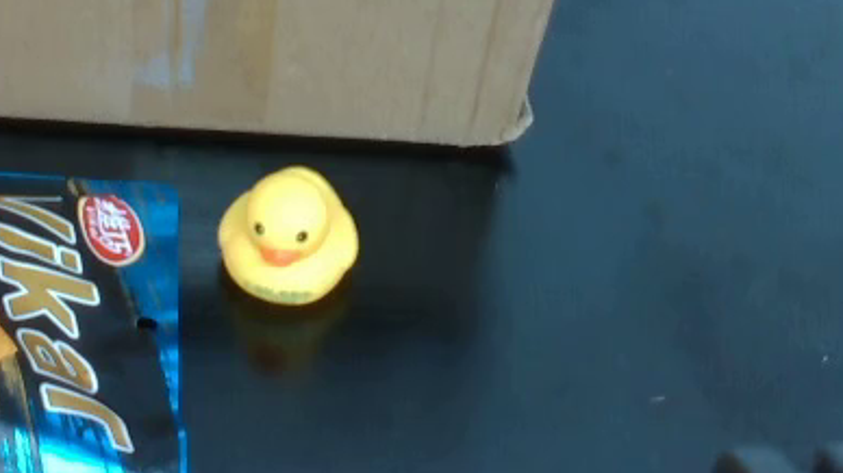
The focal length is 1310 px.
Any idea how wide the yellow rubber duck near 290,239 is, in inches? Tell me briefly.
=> Probably around 1.8 in.
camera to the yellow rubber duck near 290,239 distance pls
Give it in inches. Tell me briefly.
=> 16.7 in.
